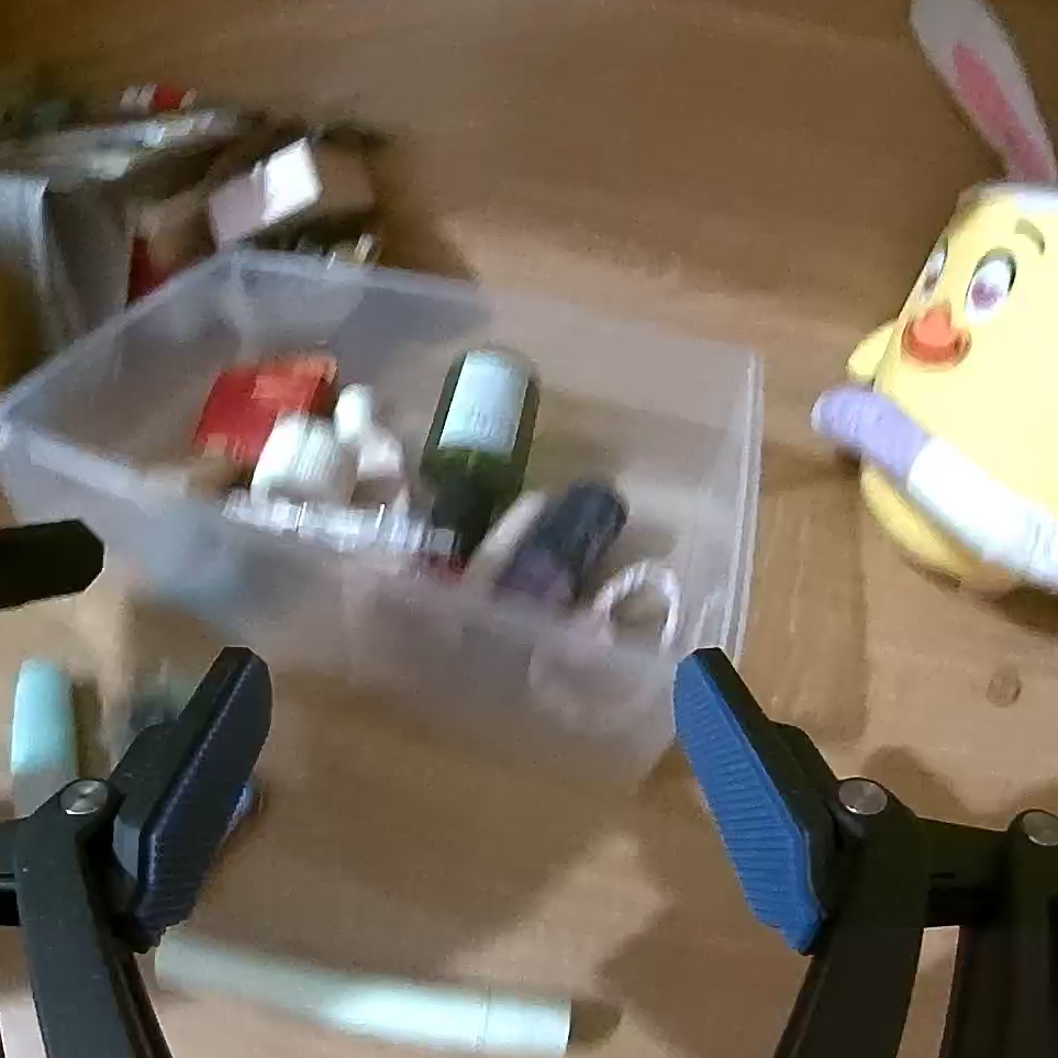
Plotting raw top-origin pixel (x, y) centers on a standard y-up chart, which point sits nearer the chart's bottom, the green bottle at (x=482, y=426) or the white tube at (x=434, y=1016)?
the green bottle
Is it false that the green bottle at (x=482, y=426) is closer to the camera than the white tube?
yes
